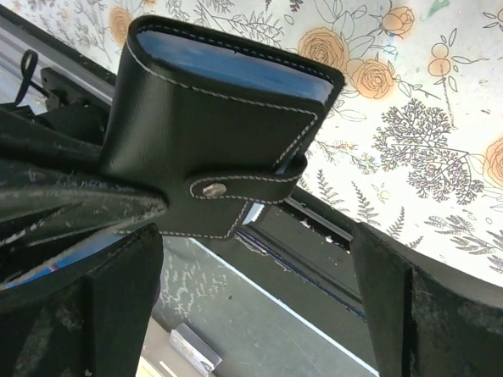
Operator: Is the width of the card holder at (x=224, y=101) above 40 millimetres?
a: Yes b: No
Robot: a
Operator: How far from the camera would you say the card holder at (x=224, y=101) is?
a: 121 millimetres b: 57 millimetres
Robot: a
